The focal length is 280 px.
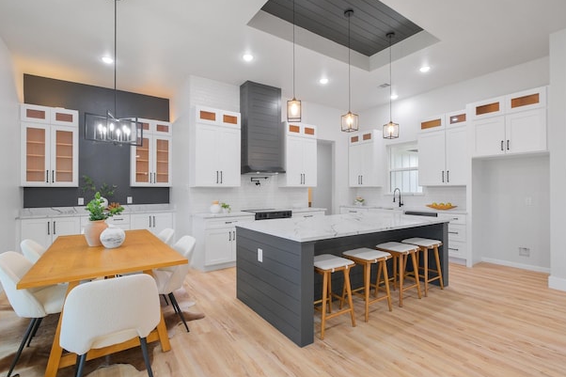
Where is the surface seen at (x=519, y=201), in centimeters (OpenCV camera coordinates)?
(394, 22, 479)

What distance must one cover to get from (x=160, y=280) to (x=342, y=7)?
393cm

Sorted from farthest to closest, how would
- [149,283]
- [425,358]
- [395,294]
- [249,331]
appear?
[395,294], [249,331], [425,358], [149,283]

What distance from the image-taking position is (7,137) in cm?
379

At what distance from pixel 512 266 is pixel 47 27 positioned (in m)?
7.66

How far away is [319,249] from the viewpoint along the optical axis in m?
3.12

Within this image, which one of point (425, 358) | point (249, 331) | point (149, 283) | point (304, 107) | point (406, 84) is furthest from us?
point (304, 107)

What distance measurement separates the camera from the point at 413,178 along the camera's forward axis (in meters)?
6.32

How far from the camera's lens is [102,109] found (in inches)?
212

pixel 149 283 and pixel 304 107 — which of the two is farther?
pixel 304 107

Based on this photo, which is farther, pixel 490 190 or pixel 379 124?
pixel 379 124

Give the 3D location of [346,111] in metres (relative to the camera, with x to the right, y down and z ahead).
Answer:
(1.64, -2.00, 7.36)

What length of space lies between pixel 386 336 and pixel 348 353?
1.58 ft

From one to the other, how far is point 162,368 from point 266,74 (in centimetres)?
448

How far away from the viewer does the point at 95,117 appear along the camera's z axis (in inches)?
116

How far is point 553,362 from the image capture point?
2.17 meters

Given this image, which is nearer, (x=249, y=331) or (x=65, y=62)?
(x=249, y=331)

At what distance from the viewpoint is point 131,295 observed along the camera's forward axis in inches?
65.2

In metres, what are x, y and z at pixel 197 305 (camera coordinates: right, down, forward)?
(-0.98, 1.34, 3.22)

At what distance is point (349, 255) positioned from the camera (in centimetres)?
292

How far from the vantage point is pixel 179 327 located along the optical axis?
268 cm

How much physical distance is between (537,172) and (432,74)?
91.1 inches

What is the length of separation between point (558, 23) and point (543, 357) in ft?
12.9
